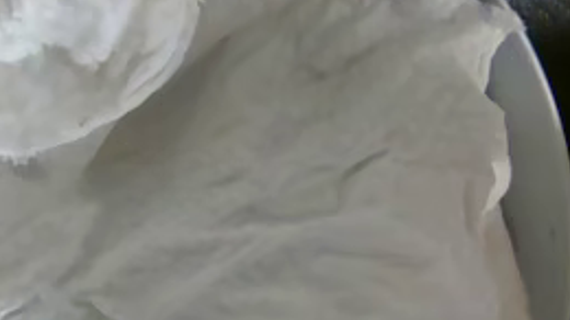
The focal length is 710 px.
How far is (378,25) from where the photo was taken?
109 millimetres

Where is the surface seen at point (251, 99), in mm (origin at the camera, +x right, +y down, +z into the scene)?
(-5, -9, 105)

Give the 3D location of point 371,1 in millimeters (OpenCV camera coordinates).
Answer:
(12, -24, 110)

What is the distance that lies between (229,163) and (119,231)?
18 mm

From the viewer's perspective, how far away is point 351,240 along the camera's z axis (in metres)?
0.10

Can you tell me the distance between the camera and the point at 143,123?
0.10 m

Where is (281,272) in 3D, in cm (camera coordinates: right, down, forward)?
(-0.1, 1.4, 9.4)

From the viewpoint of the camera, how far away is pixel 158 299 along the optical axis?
3.66 inches

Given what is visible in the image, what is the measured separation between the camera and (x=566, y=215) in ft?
0.47

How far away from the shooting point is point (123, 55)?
0.313 ft

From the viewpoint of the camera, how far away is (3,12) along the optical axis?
88 mm

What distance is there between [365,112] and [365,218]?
0.053ft

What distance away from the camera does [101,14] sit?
0.09m

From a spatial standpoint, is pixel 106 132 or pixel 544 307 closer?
pixel 106 132

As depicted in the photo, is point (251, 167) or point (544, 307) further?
point (544, 307)

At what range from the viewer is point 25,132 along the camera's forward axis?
0.307 feet

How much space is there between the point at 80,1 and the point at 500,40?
0.07 metres

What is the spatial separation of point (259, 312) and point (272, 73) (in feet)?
0.11

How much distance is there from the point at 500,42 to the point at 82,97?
2.82 inches
